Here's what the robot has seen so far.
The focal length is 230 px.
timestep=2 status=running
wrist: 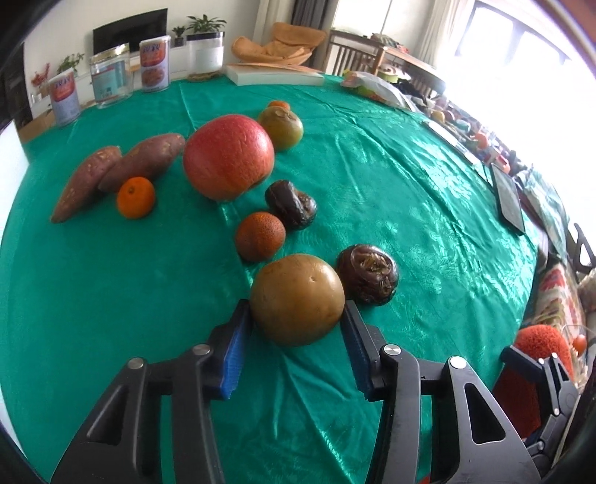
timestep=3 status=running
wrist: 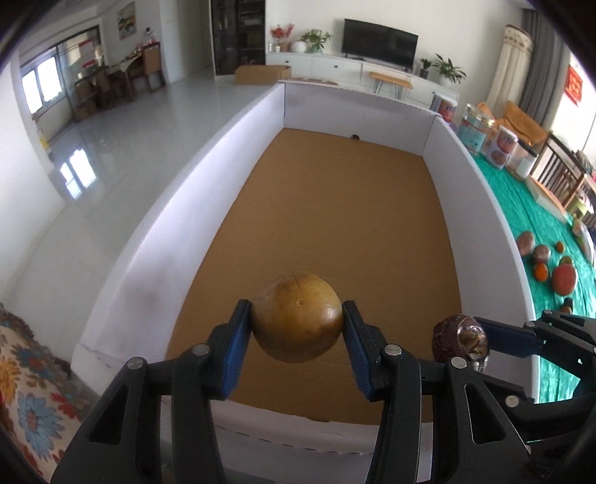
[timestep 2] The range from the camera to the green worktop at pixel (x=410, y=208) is 21.9 cm.
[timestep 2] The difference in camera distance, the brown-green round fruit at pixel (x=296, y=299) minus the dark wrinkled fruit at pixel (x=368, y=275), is -3.8 cm.
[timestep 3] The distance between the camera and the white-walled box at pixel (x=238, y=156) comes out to 27.3 cm.
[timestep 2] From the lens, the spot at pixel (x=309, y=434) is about 9.4 cm away.
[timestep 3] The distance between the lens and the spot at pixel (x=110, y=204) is 111.0 cm.
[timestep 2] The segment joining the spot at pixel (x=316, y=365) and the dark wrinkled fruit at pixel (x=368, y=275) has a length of 6.2 cm.
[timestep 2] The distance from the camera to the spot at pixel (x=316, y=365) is 11.9 cm.
